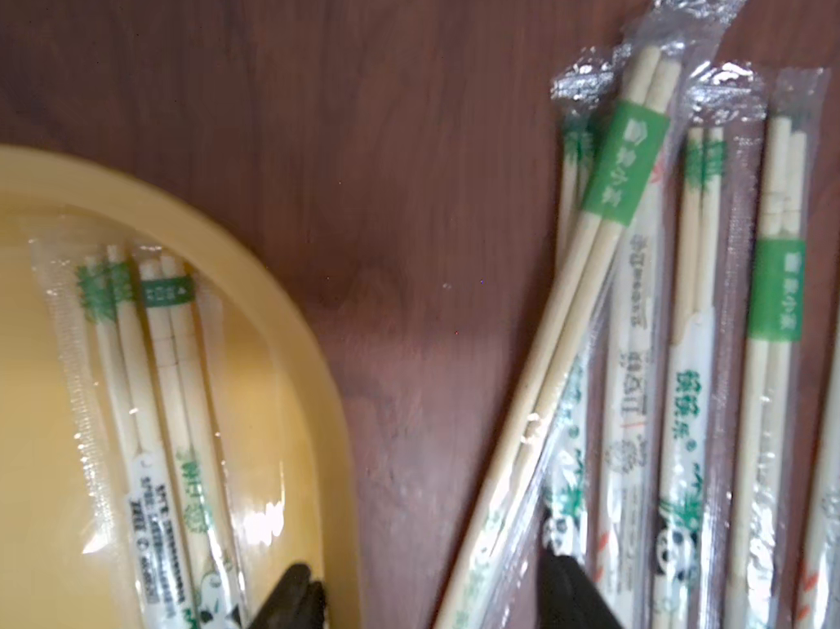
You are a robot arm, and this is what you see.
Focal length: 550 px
> Where along the depth axis is the yellow tray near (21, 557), counting from the camera? (in cm) Digits only.
14.6
> Need the left-right offset of the yellow tray wrt the fingertips. (in cm)
left 11.2
